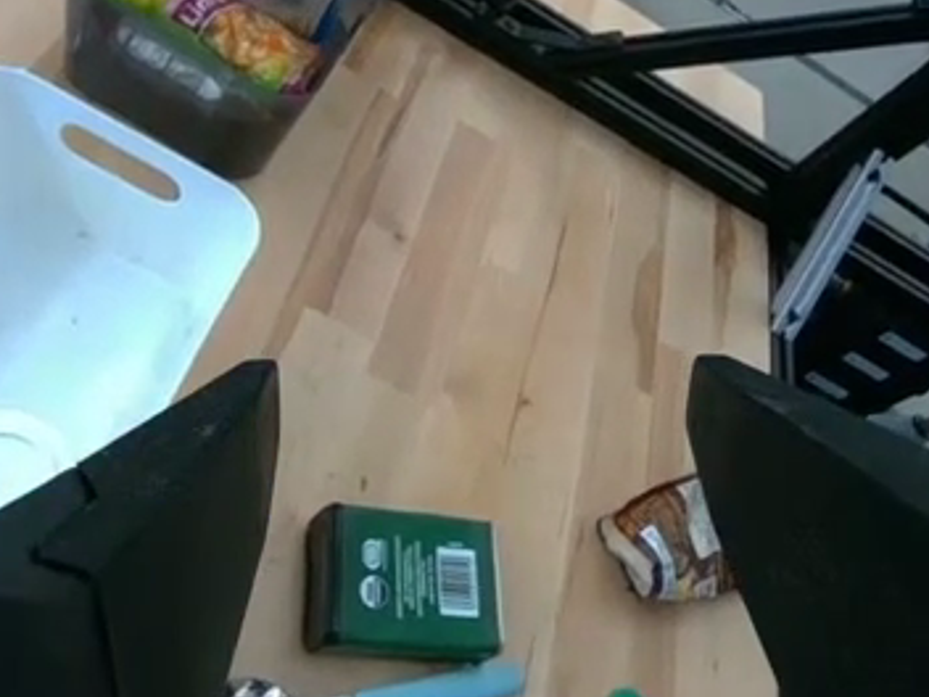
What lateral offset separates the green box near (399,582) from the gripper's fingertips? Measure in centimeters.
left 1.6 cm

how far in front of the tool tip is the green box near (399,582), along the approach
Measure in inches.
roughly 7.7 in

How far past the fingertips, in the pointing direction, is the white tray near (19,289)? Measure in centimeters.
roughly 25.7 cm

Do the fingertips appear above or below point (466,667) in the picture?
above

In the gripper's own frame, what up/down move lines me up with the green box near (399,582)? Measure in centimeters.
down 20.5 cm

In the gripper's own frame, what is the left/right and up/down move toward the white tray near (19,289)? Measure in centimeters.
left 18.8 cm, down 9.5 cm

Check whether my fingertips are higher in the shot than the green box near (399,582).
yes

